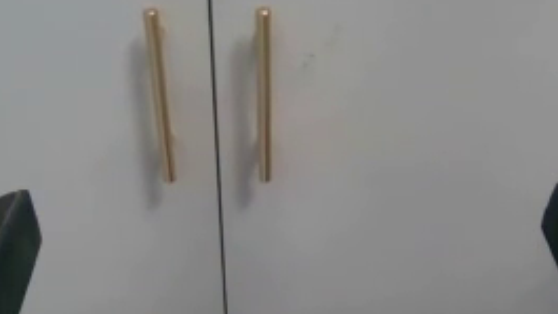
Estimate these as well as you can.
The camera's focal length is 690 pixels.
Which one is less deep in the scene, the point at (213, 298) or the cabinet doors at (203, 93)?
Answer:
the cabinet doors at (203, 93)
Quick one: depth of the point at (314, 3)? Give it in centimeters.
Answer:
52.7 centimeters
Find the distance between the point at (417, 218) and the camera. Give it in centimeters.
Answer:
63.9 centimeters
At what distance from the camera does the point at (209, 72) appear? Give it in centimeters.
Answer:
55.3 centimeters
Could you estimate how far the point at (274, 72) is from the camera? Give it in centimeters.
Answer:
55.6 centimeters
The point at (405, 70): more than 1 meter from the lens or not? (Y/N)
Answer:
N
